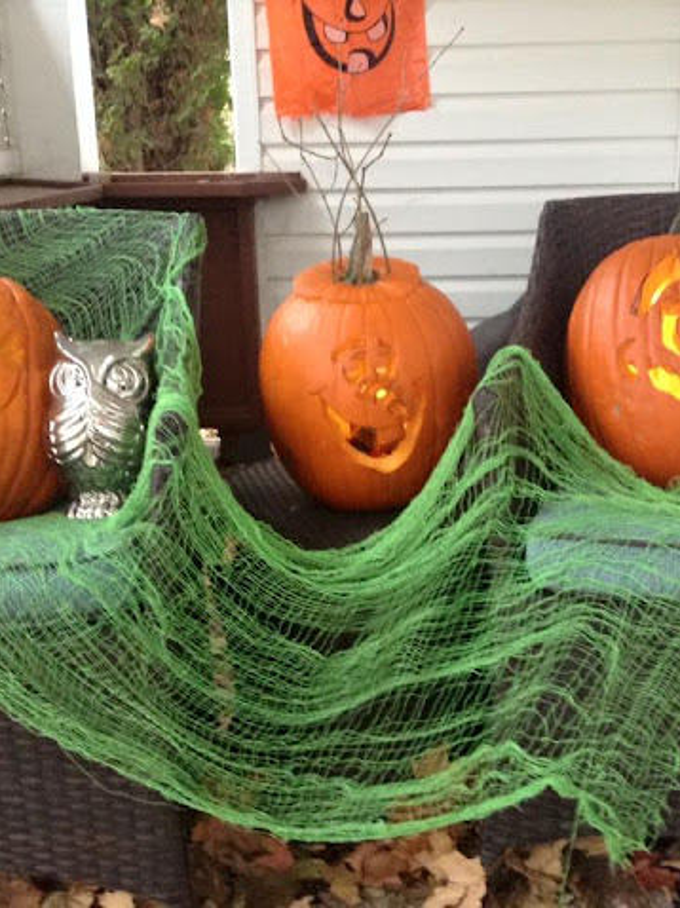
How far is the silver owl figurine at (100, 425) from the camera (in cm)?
170.2
